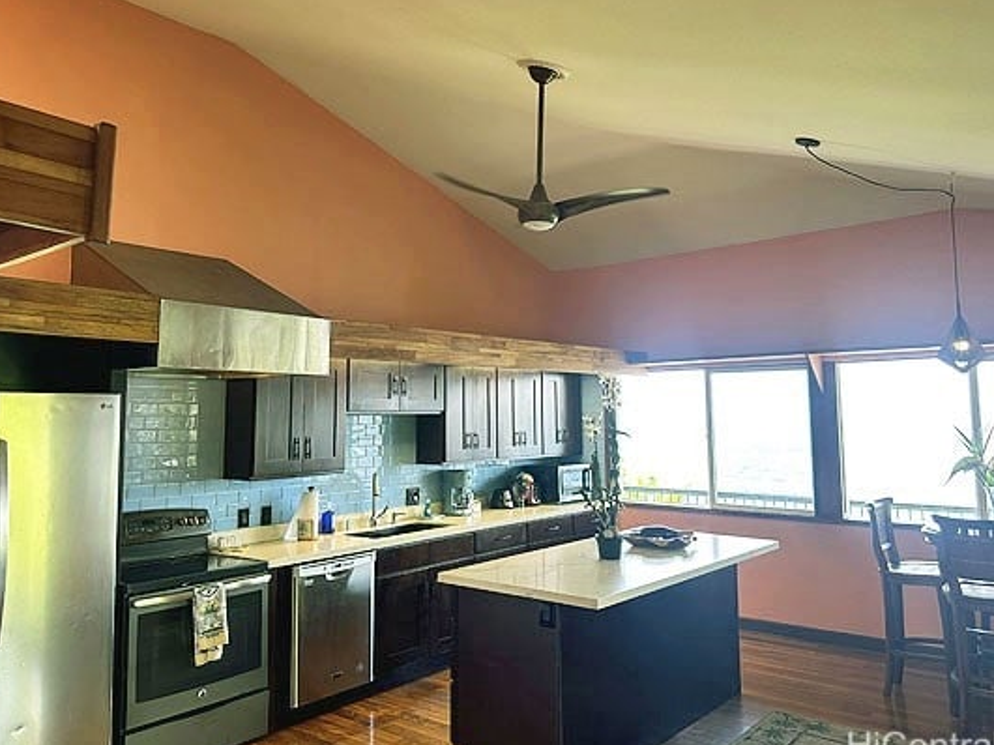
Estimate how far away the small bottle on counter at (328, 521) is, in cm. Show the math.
Endpoints: (327, 507), (327, 535)
Actual size ≈ 17.5 cm
Size in pixels = 535 - 507 = 28 px
Focal length ≈ 790 px
Distance = focal length × actual size / size in pixels = 790 × 17.5 / 28 = 493.8 cm
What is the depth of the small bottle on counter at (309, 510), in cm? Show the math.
Endpoints: (309, 486), (307, 540)
Actual size ≈ 32.9 cm
Size in pixels = √((309 - 307)² + (540 - 486)²) = 54 px
Distance = focal length × actual size / size in pixels = 790 × 32.9 / 54 = 481.3 cm
